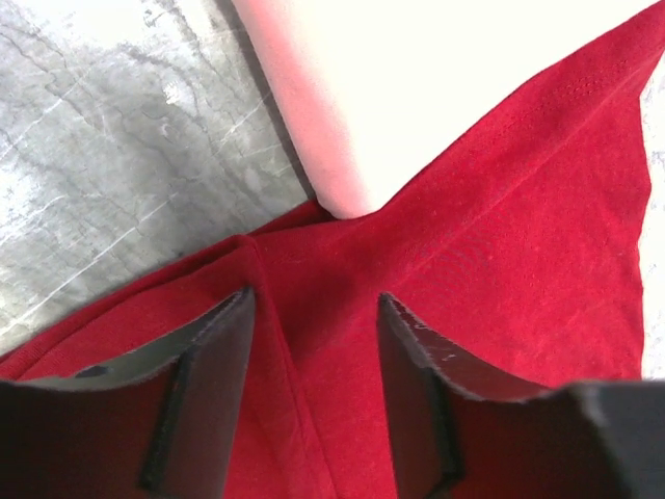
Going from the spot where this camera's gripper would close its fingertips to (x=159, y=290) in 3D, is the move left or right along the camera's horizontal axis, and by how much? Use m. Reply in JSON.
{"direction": "left", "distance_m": 0.057}

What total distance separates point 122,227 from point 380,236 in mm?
101

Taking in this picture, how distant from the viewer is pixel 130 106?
130 millimetres

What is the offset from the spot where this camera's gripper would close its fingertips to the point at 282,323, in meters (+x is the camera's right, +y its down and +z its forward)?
(-0.015, 0.013, 0.028)

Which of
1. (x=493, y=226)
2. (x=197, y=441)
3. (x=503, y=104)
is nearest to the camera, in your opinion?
(x=197, y=441)

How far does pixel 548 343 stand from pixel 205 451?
274 mm

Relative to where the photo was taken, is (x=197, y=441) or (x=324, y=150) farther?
(x=324, y=150)

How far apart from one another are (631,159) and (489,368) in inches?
9.32

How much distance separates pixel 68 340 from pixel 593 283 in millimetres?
314

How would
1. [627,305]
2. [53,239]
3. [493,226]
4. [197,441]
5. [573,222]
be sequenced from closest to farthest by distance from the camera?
[197,441] → [53,239] → [493,226] → [573,222] → [627,305]

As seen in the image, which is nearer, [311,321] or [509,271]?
[311,321]

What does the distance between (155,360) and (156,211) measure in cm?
7.8

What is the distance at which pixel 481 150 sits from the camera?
183mm

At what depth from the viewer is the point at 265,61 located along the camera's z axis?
0.13 m

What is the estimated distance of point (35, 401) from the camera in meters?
0.04

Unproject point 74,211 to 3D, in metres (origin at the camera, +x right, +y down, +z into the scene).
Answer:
(-0.085, -0.013, 0.134)

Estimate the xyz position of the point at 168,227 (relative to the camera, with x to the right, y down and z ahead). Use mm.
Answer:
(-60, -9, 149)

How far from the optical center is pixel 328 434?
221mm

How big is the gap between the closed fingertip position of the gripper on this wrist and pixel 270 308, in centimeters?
2.6

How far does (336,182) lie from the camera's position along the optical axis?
14.5 centimetres

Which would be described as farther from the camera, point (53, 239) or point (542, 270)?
point (542, 270)

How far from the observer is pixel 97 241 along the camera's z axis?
140mm

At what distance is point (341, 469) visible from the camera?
237mm

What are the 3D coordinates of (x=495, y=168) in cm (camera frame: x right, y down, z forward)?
(7.6, -3.9, 18.8)

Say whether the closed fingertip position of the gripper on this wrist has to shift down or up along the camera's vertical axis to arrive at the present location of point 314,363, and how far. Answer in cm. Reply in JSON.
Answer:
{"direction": "down", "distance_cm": 3.6}

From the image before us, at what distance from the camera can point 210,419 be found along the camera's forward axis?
0.290ft

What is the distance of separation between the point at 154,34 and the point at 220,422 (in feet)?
0.38
